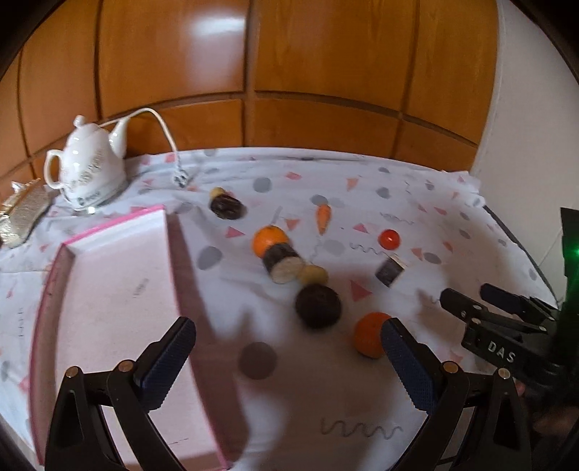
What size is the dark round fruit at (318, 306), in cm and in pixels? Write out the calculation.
True size ≈ 4.4 cm
Edge pixels: (307, 284), (329, 327)
Size in the image = √((329 − 307)² + (327 − 284)²) = 48 px
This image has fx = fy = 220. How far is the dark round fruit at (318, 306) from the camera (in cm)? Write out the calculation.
Depth = focal length × true size ÷ size in the image = 220 × 4.4 ÷ 48 = 20.2 cm
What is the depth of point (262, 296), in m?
0.21
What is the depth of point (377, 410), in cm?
13.1
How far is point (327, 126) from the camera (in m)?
0.46
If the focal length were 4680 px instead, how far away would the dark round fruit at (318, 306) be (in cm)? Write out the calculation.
Depth = focal length × true size ÷ size in the image = 4680 × 4.4 ÷ 48 = 429.0 cm
